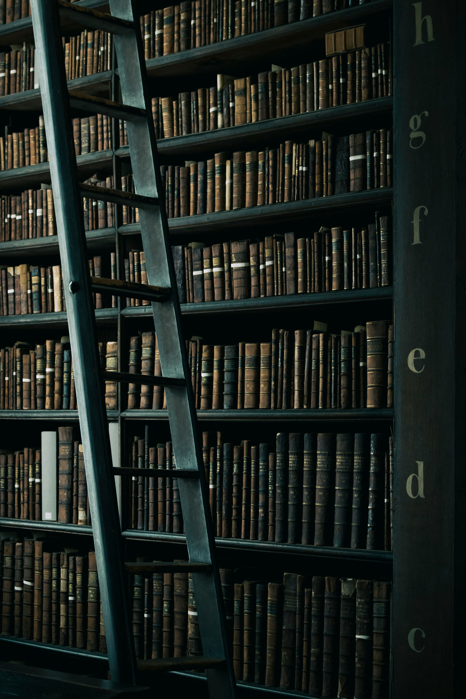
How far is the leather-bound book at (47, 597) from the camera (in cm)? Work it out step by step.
Edge pixels: (47, 552), (46, 643)
True size: about 32.4 cm
Apparent size = sqrt((47 - 46)^2 + (643 - 552)^2) = 91 px
Focal length: about 700 px
Depth = focal length * true size / apparent size = 700 * 32.4 / 91 = 249.2 cm
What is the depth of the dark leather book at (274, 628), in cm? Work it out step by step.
Edge pixels: (275, 583), (272, 686)
True size: about 30.5 cm
Apparent size = sqrt((275 - 272)^2 + (686 - 583)^2) = 103 px
Depth = focal length * true size / apparent size = 700 * 30.5 / 103 = 207.3 cm
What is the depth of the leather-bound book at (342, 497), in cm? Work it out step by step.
Edge pixels: (345, 433), (341, 547)
True size: about 32.6 cm
Apparent size = sqrt((345 - 341)^2 + (547 - 433)^2) = 114 px
Depth = focal length * true size / apparent size = 700 * 32.6 / 114 = 200.2 cm
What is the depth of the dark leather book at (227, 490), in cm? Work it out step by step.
Edge pixels: (229, 443), (225, 537)
True size: about 29.5 cm
Apparent size = sqrt((229 - 225)^2 + (537 - 443)^2) = 94 px
Depth = focal length * true size / apparent size = 700 * 29.5 / 94 = 219.7 cm
